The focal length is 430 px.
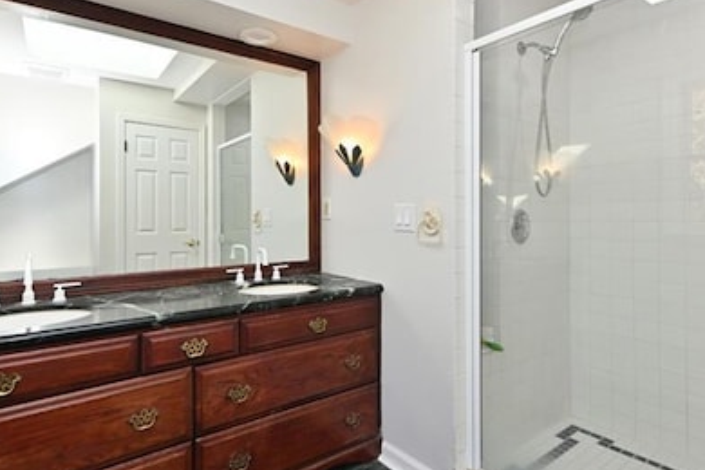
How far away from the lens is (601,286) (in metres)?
2.40

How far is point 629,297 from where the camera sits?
231 cm

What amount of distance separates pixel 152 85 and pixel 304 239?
115cm

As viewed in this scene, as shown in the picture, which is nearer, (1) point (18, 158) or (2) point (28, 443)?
(2) point (28, 443)

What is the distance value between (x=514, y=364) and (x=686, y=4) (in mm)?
1718

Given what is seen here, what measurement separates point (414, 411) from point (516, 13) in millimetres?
1989

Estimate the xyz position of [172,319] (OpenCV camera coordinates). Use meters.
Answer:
(-0.65, 0.30, 1.50)

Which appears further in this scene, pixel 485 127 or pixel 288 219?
pixel 288 219

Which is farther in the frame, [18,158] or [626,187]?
[626,187]

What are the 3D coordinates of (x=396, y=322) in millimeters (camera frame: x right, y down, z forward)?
(213, 440, 2152)

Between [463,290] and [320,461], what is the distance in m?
1.01

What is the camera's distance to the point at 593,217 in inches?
90.8

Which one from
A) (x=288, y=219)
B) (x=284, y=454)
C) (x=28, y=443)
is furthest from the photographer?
(x=288, y=219)

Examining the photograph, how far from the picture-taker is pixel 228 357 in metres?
1.64

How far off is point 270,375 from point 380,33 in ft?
5.75

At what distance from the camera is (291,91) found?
259 centimetres

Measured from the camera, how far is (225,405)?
1625 millimetres

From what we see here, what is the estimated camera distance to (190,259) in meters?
2.20

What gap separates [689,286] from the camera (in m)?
2.14

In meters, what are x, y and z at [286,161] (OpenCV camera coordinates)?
(-0.40, -0.43, 2.57)

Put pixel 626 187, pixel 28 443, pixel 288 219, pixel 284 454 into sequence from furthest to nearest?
pixel 288 219
pixel 626 187
pixel 284 454
pixel 28 443

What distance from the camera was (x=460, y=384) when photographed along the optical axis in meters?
1.92

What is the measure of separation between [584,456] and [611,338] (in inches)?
24.6
